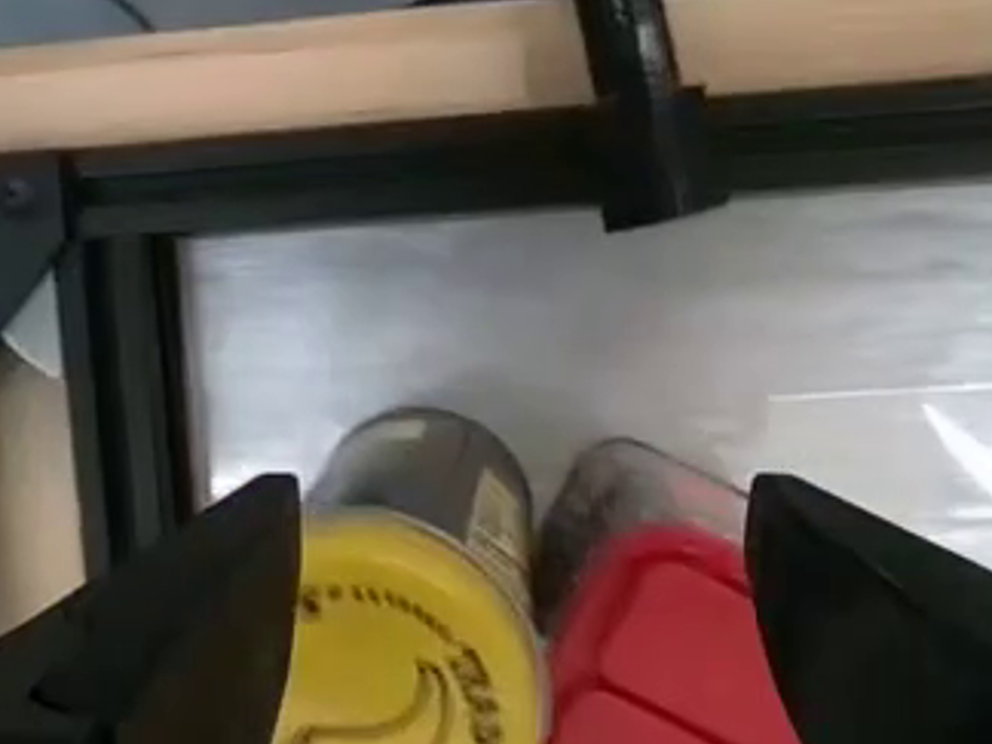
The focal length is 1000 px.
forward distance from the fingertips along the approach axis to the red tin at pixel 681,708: 1.0 inches
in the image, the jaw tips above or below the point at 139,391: below
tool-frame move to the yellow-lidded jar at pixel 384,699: left by 0.7 inches, down by 1.1 inches, forward by 0.1 inches
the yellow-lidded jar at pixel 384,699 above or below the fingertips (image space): below
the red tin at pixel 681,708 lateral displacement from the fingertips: right by 1.0 inches
